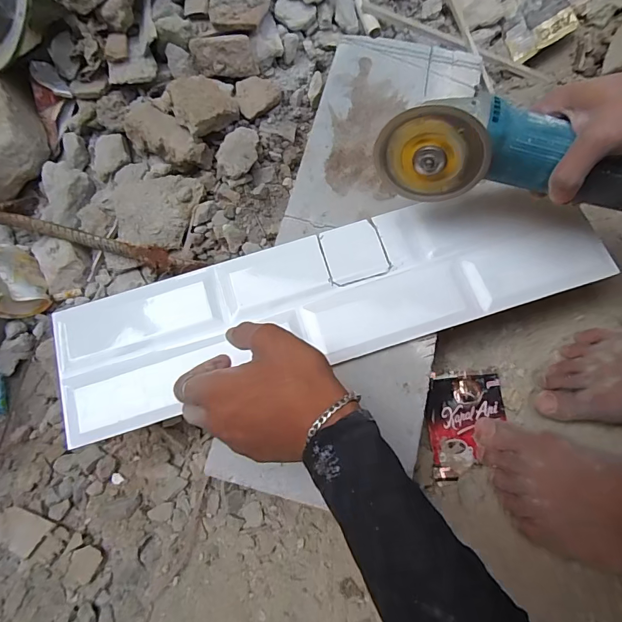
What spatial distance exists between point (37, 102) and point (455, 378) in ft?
2.253

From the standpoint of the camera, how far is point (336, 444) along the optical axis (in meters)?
0.253

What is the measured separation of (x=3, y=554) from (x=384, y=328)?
0.492 metres

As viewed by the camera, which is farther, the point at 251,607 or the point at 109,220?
the point at 109,220

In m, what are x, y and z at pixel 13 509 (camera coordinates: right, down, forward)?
(-0.336, 0.222, 0.463)

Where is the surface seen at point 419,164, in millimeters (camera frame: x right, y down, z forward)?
(99, -134, 368)

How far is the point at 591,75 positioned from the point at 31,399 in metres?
0.905

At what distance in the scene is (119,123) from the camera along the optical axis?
21.68 inches

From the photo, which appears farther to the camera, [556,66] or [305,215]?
[556,66]

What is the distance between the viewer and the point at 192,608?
1.403ft

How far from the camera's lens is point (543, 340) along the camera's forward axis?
19.80 inches

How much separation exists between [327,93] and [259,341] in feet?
1.309

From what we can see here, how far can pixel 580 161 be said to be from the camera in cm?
33.5

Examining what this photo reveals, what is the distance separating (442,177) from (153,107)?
391mm

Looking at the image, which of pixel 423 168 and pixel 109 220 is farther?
pixel 109 220

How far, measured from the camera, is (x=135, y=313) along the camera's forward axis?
437 millimetres

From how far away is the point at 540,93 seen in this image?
60.3 centimetres

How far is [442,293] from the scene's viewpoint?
442 millimetres

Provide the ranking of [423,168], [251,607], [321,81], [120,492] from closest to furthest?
1. [423,168]
2. [251,607]
3. [120,492]
4. [321,81]

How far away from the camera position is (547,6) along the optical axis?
1.903 ft

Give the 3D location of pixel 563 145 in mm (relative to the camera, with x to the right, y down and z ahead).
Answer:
(220, -145, 353)

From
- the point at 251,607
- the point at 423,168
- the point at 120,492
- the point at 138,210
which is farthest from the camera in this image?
the point at 138,210

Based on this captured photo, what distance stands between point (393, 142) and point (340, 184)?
0.454ft
